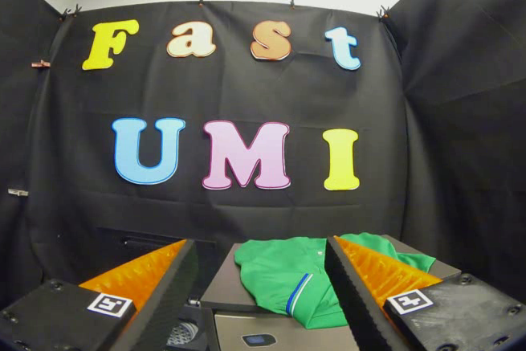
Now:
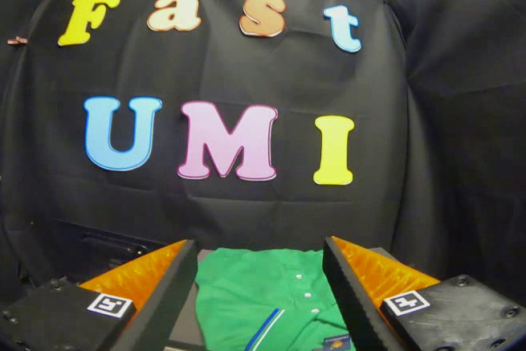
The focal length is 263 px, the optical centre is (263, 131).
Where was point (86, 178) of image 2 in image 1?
[116, 193]
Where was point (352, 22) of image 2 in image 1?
[351, 42]
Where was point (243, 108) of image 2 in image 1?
[259, 125]
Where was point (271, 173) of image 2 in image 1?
[286, 182]
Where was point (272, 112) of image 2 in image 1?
[284, 128]
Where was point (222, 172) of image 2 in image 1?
[243, 182]
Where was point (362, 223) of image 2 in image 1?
[371, 223]
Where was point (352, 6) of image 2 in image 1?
[351, 26]
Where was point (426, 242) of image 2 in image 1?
[431, 238]
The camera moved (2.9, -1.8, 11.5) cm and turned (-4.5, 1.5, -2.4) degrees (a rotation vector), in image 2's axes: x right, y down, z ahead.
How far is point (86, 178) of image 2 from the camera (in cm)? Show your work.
Same point in image 1: (116, 193)
Lens distortion: too large to triangulate
Depth by eye ≈ 80.2 cm
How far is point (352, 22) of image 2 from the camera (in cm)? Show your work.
Same point in image 1: (351, 42)
Lens distortion: too large to triangulate
Depth by eye ≈ 105.1 cm
